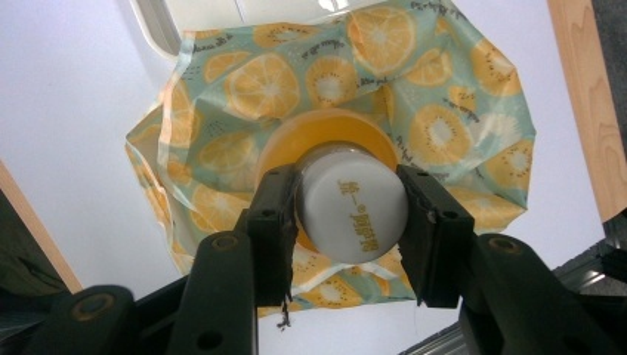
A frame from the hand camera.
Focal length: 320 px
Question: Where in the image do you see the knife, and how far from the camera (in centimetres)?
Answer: No knife in view, so I can't say.

Question: Depth estimate for the bottle, please. Use centimetres. Reply in plain English.
Answer: Along the camera's viewing axis, the bottle is 8.9cm out.

Question: What is the distance between the spot at x=225, y=161 and the spot at x=175, y=207, measured point to point in centimetres? Reply in plain English.
Answer: The direct distance between the spot at x=225, y=161 and the spot at x=175, y=207 works out to 5.4cm.

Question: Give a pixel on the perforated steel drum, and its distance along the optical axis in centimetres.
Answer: I don't see the perforated steel drum anywhere in the frame.

